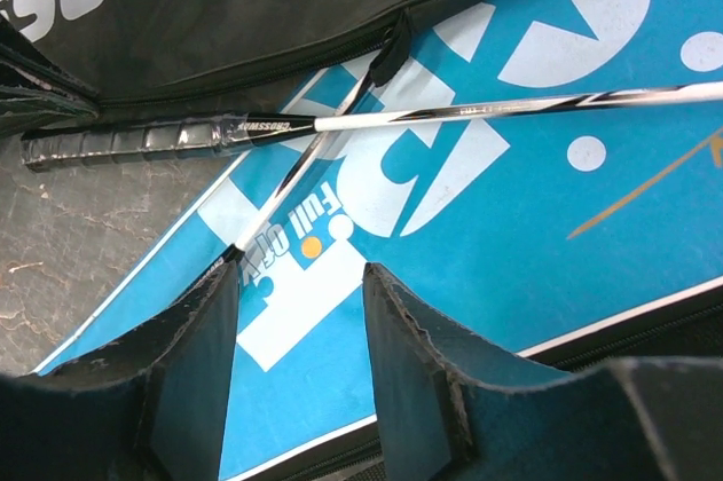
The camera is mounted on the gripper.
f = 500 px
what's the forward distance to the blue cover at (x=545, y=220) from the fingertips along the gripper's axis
around 59 mm
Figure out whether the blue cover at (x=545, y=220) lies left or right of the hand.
right
